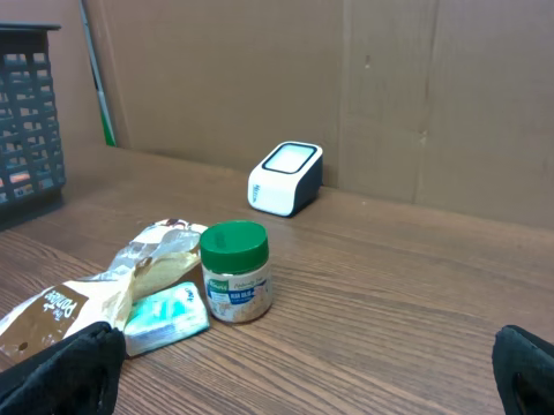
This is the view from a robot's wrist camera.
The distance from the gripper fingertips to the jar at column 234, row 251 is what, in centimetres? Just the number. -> 25.7
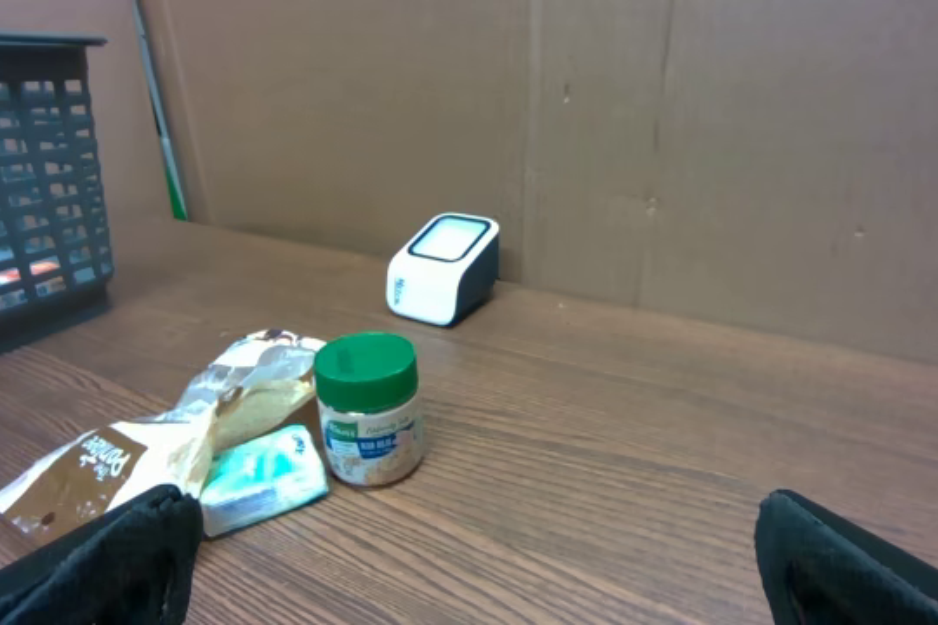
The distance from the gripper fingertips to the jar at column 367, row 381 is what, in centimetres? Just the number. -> 25.7
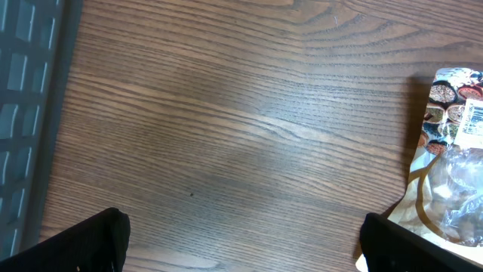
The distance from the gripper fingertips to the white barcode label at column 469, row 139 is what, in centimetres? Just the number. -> 22.2
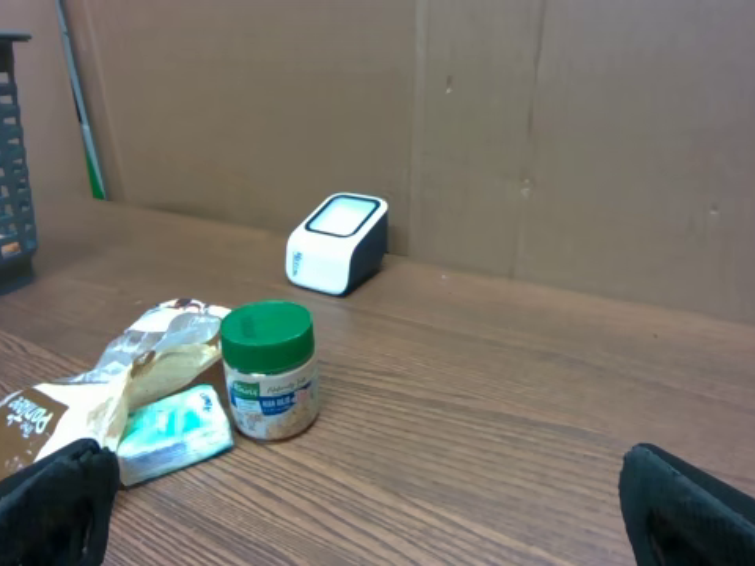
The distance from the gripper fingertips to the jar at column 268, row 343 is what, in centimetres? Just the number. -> 25.7
